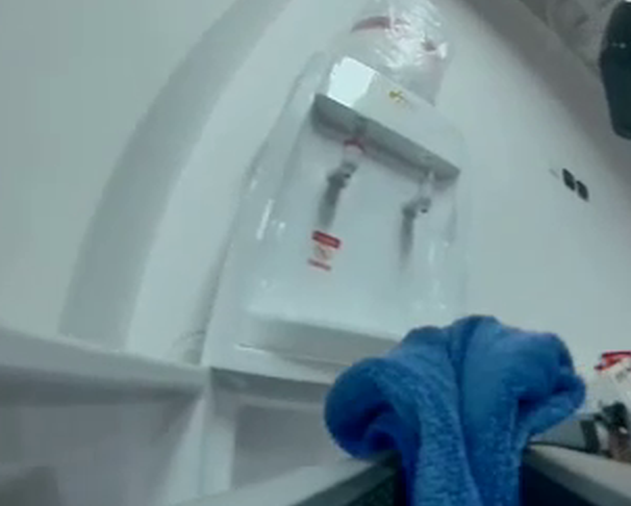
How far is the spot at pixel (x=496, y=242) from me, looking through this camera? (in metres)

0.820 m

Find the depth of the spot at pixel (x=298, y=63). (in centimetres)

79.6 cm

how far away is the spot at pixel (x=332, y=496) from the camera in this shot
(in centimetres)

6.8 cm

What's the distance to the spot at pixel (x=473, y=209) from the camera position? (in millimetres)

838 mm

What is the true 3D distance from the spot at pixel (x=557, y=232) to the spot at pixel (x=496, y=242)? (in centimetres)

36.4 cm

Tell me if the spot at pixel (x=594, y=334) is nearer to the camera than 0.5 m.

no

